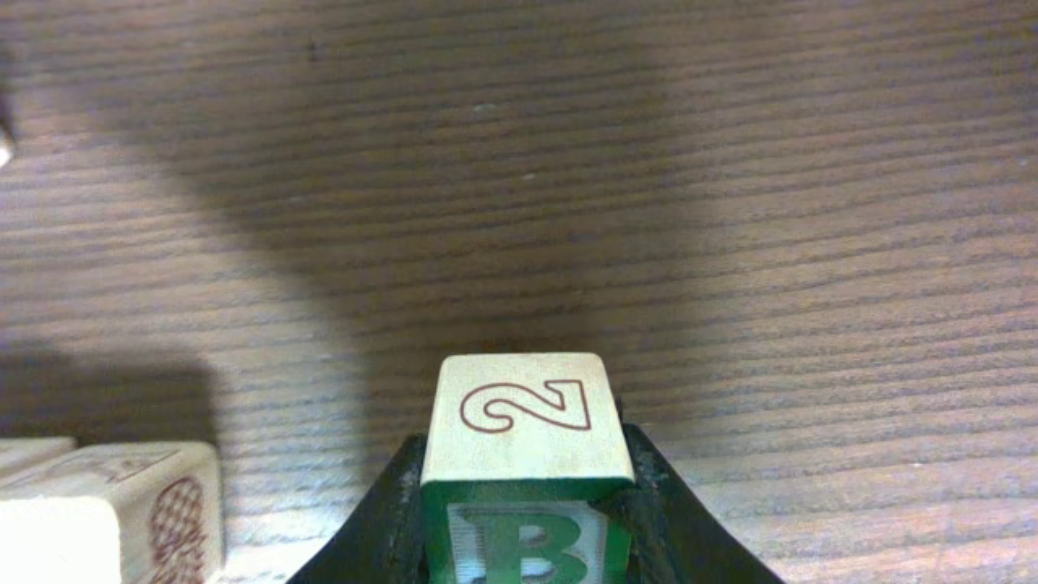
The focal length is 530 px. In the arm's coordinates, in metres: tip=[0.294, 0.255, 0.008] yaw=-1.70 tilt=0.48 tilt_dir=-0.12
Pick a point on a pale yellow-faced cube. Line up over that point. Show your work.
Pale yellow-faced cube: pixel (34, 448)
Spot straight below the gripper: (513, 483)
Gap right in the image ≈ -0.094 m
Gap up in the image ≈ 0.004 m
Image right, in the arm's axes = (cos(yaw), sin(yaw)) = (cos(-1.70), sin(-1.70)) = (-0.129, -0.992)
Image up, in the arm's axes = (-sin(yaw), cos(yaw)) = (0.992, -0.129)
Move = gap right · image right + gap up · image up = -0.094 · (-0.129, -0.992) + 0.004 · (0.992, -0.129) = (0.016, 0.093) m
Goal = tip + move = (0.294, 0.255) + (0.016, 0.093) = (0.310, 0.348) m
Distance to move = √(0.016² + 0.093²) = 0.094 m
Lined up already (within 0.02 m)? 0.094 ≥ 0.02, so no
